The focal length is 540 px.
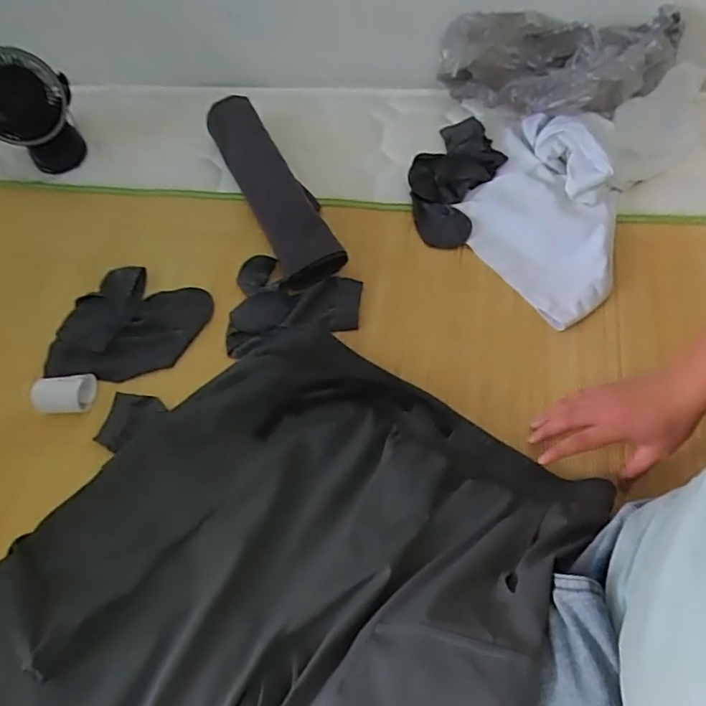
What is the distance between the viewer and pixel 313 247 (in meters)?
0.76

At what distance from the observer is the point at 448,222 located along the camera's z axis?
31.31 inches

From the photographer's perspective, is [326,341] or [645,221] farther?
[645,221]

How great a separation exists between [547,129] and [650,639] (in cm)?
73.5

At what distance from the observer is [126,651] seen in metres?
0.52

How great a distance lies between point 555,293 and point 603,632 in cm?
43.1

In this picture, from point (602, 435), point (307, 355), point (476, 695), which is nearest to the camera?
point (476, 695)

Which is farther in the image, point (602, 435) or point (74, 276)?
point (74, 276)

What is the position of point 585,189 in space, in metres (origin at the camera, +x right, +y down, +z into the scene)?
(0.335, -0.236, 0.784)

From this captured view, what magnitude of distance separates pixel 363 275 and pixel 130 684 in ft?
1.74

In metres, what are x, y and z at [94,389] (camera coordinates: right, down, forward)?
(-0.326, 0.046, 0.686)

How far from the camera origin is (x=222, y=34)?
0.86m

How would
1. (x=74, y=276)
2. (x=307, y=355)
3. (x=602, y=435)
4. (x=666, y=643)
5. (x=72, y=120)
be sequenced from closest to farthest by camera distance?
(x=666, y=643)
(x=602, y=435)
(x=307, y=355)
(x=74, y=276)
(x=72, y=120)

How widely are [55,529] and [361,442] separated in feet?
1.12

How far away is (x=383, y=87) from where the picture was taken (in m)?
1.00

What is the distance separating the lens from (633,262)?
729 mm

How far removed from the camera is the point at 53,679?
0.51 meters

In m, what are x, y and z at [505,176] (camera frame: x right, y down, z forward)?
(0.227, -0.264, 0.812)

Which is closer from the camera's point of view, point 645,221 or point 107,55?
point 645,221

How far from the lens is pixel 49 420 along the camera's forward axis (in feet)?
2.25

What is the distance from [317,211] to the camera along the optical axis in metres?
0.82

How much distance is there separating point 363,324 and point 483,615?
1.249 ft

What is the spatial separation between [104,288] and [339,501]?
1.483 ft
